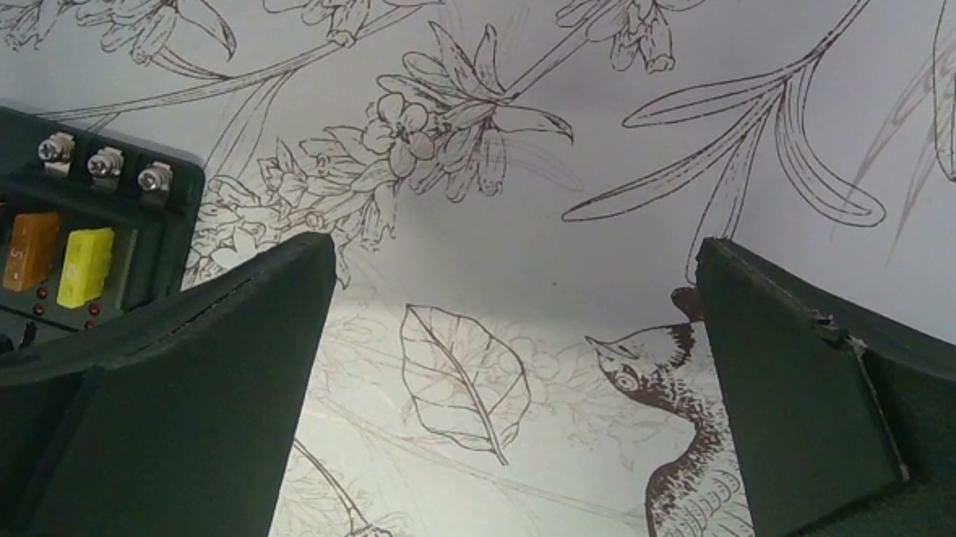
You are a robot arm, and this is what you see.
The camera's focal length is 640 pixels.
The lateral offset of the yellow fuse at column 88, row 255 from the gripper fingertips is 10 cm to the left.
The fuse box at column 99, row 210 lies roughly 11 cm from the fingertips.
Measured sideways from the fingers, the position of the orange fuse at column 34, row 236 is 12 cm to the left.
